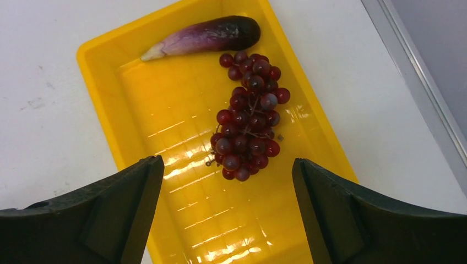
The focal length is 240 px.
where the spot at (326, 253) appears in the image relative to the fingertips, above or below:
below
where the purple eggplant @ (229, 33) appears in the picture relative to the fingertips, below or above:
above
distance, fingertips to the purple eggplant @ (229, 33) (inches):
9
